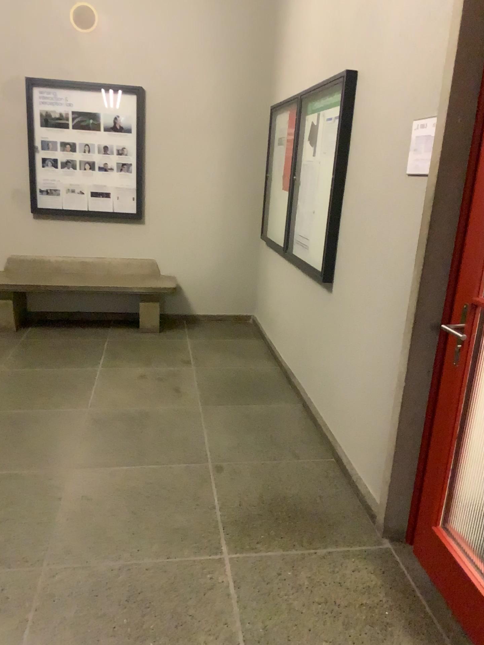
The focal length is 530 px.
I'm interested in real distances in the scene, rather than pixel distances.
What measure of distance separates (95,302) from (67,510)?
262 centimetres

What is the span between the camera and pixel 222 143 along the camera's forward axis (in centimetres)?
491

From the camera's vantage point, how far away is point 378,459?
7.88ft

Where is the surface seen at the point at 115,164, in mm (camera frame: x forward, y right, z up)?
(4779, -1132, 1424)

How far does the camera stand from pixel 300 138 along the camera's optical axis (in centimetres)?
379

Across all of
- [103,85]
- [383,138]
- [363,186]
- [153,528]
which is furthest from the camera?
[103,85]

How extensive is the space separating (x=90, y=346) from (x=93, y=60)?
8.16ft

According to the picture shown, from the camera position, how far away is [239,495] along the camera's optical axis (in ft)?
8.28

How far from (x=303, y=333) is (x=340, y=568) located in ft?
5.88

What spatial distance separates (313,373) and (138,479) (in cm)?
133

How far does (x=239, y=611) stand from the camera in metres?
1.88

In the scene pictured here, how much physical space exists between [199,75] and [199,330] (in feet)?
7.47

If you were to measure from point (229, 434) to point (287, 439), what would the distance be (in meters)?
0.33

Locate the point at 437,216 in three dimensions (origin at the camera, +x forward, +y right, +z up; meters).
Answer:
(1.94, 0.71, 0.38)

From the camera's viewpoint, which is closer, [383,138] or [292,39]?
[383,138]

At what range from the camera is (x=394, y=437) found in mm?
2166

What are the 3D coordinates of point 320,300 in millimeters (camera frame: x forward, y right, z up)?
(3294, 485, 136)

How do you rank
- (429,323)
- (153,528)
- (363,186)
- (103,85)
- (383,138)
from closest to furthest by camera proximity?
1. (429,323)
2. (153,528)
3. (383,138)
4. (363,186)
5. (103,85)

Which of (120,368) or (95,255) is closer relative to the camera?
(120,368)

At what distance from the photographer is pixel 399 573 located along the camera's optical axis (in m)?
2.09

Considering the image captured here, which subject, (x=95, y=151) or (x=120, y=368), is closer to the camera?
(x=120, y=368)

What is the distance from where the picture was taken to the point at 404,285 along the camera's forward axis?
219cm

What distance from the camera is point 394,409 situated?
7.16 ft
